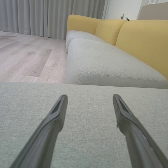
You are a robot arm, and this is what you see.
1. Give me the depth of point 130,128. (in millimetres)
72 mm.
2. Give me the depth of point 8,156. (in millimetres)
125 mm.
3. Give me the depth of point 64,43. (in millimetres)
2716 mm.
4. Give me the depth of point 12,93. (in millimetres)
242 mm.
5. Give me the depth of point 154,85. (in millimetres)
580 mm.
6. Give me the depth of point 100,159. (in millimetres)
134 mm.
